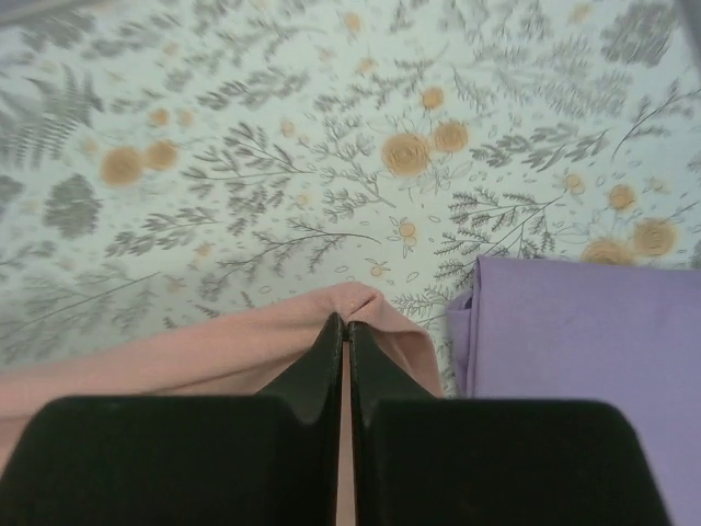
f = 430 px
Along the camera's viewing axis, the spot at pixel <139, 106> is 40.3 centimeters out.
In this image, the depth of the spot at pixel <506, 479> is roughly 3.0 centimeters.
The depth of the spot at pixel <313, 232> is 36.4 centimeters.
